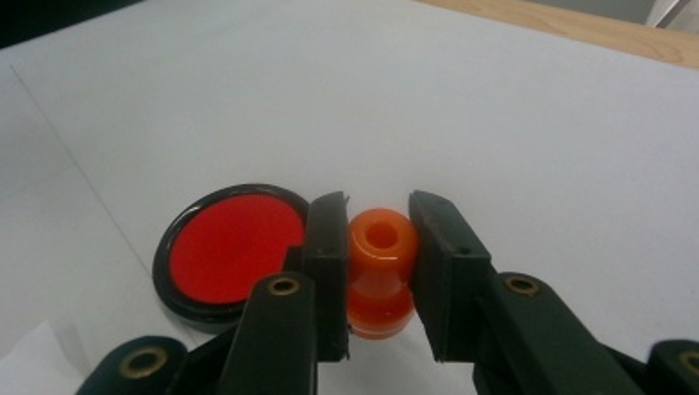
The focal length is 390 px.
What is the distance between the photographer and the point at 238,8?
37.6 centimetres

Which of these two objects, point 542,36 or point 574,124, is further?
point 542,36

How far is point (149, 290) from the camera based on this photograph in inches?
6.30

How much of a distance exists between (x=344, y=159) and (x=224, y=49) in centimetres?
17.9

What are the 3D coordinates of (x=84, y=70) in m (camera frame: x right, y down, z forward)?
(-0.216, -0.104, 0.314)

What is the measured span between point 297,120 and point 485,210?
123mm

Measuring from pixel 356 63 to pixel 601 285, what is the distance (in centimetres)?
20.6

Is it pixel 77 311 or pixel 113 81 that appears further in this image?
pixel 113 81

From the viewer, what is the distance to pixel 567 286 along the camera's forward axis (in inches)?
5.64

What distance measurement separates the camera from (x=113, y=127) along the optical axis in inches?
9.86

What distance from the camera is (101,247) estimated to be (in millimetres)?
180

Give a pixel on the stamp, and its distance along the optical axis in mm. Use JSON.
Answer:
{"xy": [378, 272], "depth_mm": 89}

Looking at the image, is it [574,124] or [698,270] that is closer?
[698,270]

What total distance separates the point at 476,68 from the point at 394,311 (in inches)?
8.37

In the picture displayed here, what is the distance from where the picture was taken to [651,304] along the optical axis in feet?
0.443

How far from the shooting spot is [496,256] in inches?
6.11

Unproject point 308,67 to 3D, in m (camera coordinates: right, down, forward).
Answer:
(-0.030, -0.095, 0.282)

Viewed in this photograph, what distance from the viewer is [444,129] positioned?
0.710ft
